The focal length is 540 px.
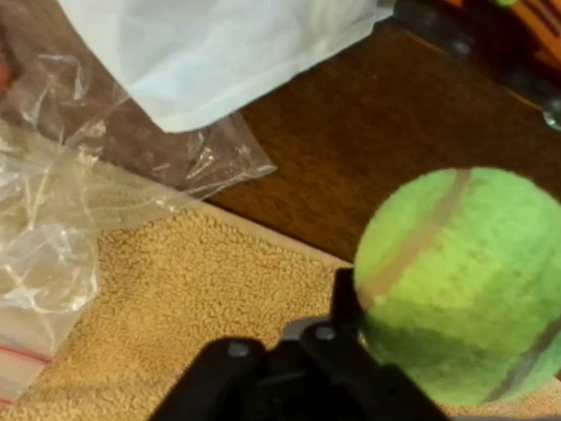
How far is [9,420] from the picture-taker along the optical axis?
0.732 ft

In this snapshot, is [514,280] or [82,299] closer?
[514,280]

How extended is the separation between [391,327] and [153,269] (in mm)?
120

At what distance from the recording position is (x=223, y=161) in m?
0.201

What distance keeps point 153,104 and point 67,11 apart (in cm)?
2.8

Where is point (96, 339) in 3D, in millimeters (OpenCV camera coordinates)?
(-73, 52, 232)

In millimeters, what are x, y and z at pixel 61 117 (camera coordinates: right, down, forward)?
(-70, -30, 191)

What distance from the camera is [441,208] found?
12.4cm

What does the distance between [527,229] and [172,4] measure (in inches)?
4.01

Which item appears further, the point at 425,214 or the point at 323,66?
the point at 323,66

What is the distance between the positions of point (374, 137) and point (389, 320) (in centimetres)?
9.7

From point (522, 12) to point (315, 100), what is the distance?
77 mm

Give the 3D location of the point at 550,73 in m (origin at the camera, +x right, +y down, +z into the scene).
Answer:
(0.090, -0.046, 0.172)

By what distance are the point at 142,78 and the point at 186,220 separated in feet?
0.252

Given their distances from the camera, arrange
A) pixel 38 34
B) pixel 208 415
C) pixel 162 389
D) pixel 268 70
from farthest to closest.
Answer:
1. pixel 162 389
2. pixel 38 34
3. pixel 268 70
4. pixel 208 415

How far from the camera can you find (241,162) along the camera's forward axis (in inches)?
8.01

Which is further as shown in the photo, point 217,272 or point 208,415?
point 217,272

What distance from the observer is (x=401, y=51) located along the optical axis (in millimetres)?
192

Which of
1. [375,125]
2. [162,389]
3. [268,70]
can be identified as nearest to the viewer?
[268,70]

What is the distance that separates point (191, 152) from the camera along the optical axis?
198 mm

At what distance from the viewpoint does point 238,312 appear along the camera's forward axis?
0.762ft

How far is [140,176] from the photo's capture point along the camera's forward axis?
0.201m

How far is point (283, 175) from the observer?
21.1 cm
